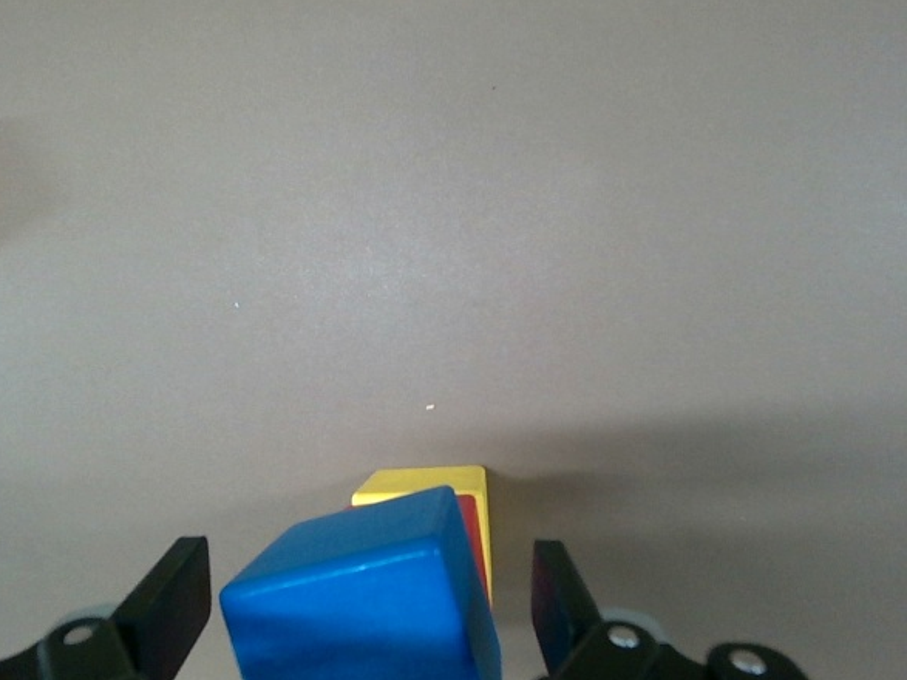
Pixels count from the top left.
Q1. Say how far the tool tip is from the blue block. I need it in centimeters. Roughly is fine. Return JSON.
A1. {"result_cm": 4}

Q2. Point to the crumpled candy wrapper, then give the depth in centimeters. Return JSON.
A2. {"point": null, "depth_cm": null}

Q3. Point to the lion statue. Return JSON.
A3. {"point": null}

